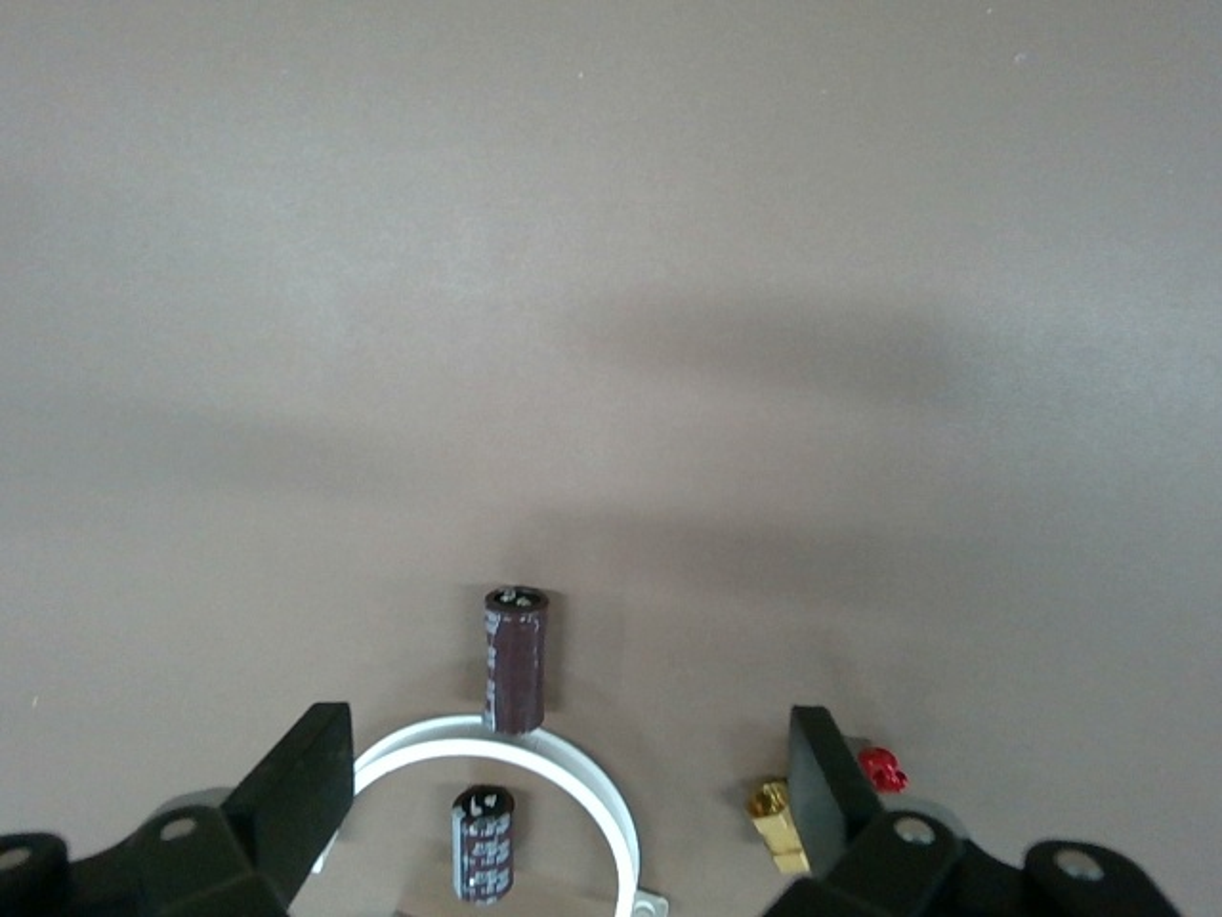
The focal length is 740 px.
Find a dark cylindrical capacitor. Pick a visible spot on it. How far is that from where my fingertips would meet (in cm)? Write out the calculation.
Where the fingertips would meet: pixel (570, 746), depth ≈ 16.4 cm
Dark cylindrical capacitor: pixel (485, 807), depth ≈ 35.9 cm
Ahead = object depth − fingertip depth = 35.9 − 16.4 = 19.5 cm
Right of the fingertips ≈ -5.4 cm
Down from the fingertips ≈ 10.4 cm
Straight-line distance = √(ahead² + right² + down²) = √(19.5² + (-5.4)² + 10.4²) = 22.8 cm
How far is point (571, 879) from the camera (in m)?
0.39
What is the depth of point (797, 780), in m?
0.14
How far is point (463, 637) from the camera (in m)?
0.36
